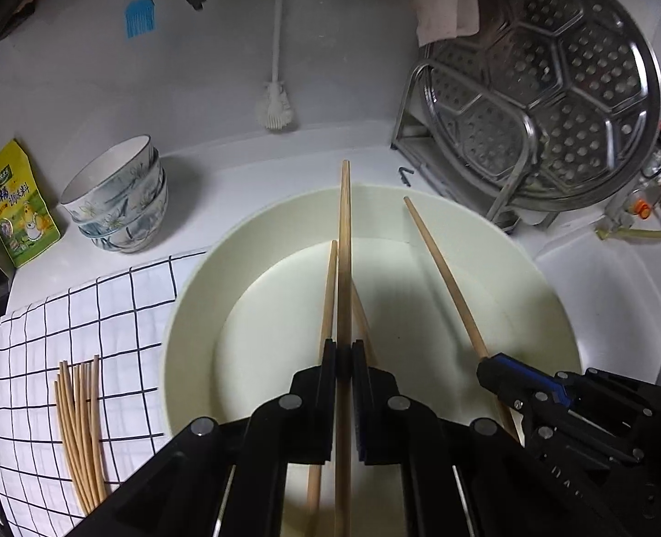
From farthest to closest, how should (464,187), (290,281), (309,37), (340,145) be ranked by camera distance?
(340,145) → (464,187) → (309,37) → (290,281)

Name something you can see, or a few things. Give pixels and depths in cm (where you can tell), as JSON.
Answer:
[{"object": "yellow-green pouch", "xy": [15, 213]}, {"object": "wooden chopstick", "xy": [344, 253], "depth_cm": 15.6}, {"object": "checked cloth", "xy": [68, 318]}, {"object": "rack", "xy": [546, 93], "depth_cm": 17.3}, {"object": "white brush", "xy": [275, 106], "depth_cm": 30.6}, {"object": "cream round basin", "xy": [197, 291], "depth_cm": 16.7}]

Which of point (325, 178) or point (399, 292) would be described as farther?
point (325, 178)

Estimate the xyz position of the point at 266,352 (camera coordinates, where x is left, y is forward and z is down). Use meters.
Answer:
(0.047, 0.196, 0.061)

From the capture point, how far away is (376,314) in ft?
0.726

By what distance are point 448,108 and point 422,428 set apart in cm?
36.3

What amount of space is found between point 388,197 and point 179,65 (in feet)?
0.933

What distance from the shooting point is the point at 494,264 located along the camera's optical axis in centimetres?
22.9

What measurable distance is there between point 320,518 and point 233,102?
420mm

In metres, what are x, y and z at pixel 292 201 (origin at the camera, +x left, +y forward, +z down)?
(0.029, 0.209, -0.051)

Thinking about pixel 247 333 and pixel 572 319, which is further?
pixel 572 319

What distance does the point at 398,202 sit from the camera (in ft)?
0.780

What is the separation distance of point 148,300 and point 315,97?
0.318m

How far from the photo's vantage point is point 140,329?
215 mm

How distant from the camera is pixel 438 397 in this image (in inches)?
7.22

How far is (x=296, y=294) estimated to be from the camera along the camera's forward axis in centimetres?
22.7

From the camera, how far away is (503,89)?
21.8 cm

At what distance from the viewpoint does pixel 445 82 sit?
0.281 meters
